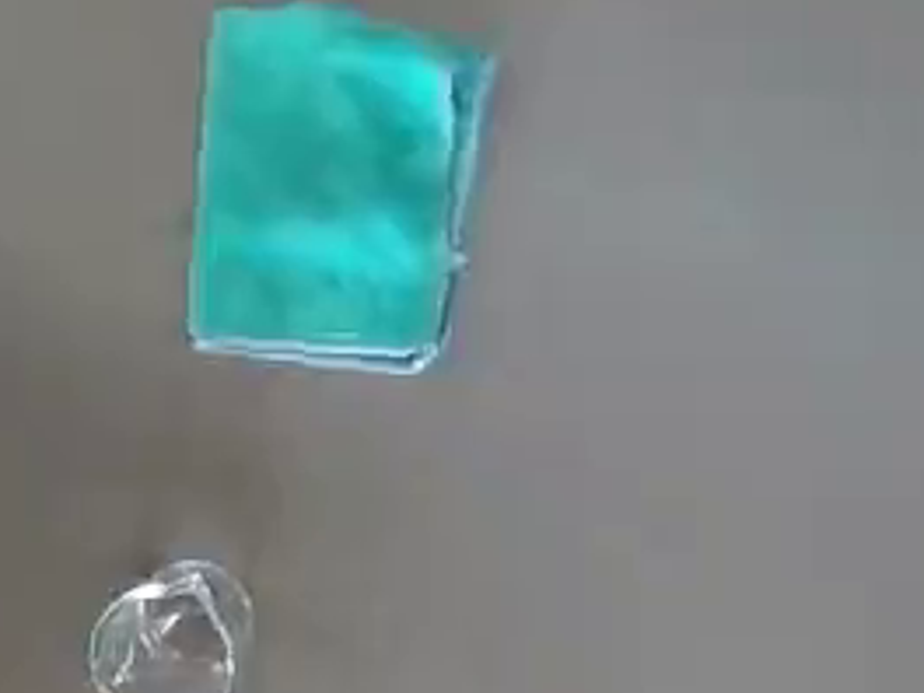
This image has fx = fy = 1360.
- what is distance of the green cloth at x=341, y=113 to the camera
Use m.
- 0.565 m
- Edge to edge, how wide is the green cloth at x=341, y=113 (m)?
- 0.113 m
